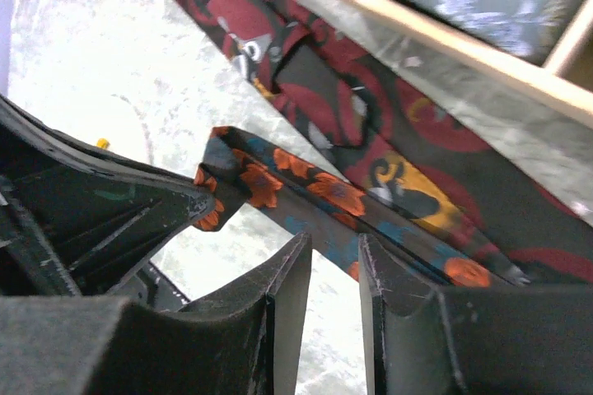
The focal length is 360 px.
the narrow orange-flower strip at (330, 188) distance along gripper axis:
7 centimeters
